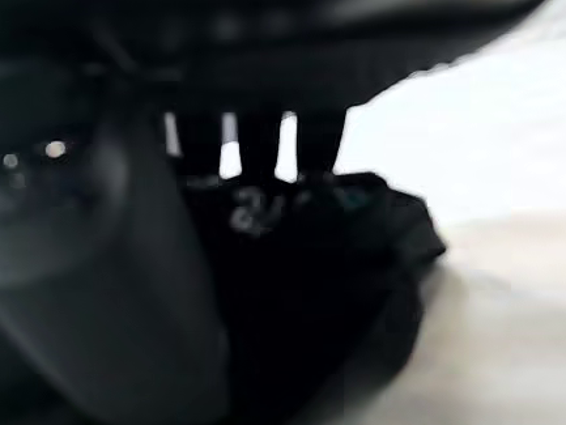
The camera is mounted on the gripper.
**How far off is the point at (183, 182) from the point at (59, 209) (m)? Answer in a sentence.**
The vector from the point at (59, 209) to the point at (183, 182) has a length of 0.073 meters.

**How far off is the point at (302, 207) from the point at (195, 406) (m)? Answer in a sentence.**
The vector from the point at (195, 406) to the point at (302, 207) has a length of 0.057 meters.

**How far off is the point at (437, 310) from the point at (267, 84) (m)? Answer in a sentence.**
The vector from the point at (267, 84) to the point at (437, 310) has a length of 0.086 meters.

**In terms of depth, which comes first from the camera: the point at (267, 84) or the point at (437, 310)? Answer in a sentence.**
In the comparison between the point at (267, 84) and the point at (437, 310), the closer to the camera is the point at (267, 84).

**For this photo, is the point at (195, 406) or the point at (59, 209) closer to the camera? Answer in a sentence.**
Between the point at (195, 406) and the point at (59, 209), the lens is nearest to the point at (59, 209).

**How much farther away does the point at (302, 207) sit than the point at (422, 46) (m)? Answer in a sentence.**
The extra depth of the point at (302, 207) over the point at (422, 46) is 0.049 meters.

**How far is the point at (183, 182) from where the picture was taken (m)? Answer in a sentence.**
From the lens, the point at (183, 182) is about 0.126 meters away.

